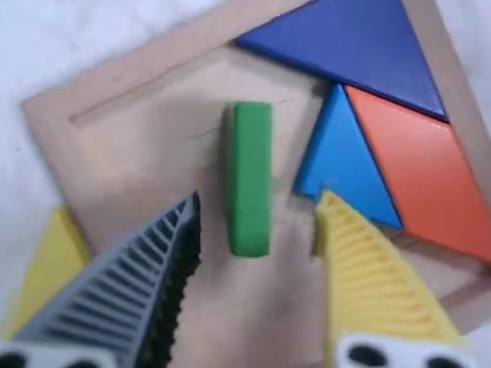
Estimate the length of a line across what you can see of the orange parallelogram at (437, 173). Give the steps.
Actual span ≈ 2.4 cm
Opposite edges: (390, 193), (466, 162)
Apparent span = √((466 - 390)² + (193 - 162)²) = 82 px
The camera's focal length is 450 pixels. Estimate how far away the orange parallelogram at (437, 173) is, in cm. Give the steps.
Distance = focal length · actual span / apparent span = 450 · 2.4 / 82 = 13.2 cm
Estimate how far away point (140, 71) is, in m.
0.13
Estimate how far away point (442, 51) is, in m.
0.13
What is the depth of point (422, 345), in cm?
7.6
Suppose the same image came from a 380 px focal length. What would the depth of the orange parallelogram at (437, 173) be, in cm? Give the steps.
Distance = focal length · actual span / apparent span = 380 · 2.4 / 82 = 11.1 cm
